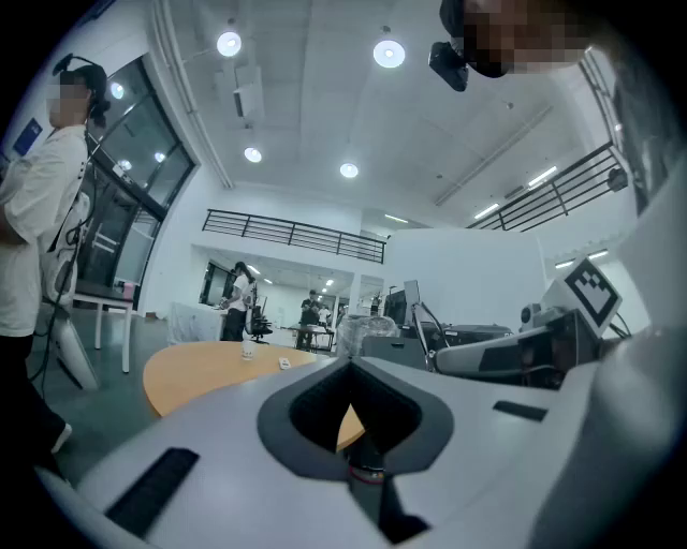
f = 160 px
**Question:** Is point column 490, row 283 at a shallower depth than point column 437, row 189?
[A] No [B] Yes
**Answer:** B

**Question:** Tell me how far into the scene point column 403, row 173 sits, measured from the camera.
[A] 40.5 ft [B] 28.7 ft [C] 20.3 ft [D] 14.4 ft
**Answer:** D

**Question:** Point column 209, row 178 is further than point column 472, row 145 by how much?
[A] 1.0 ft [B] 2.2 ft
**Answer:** B

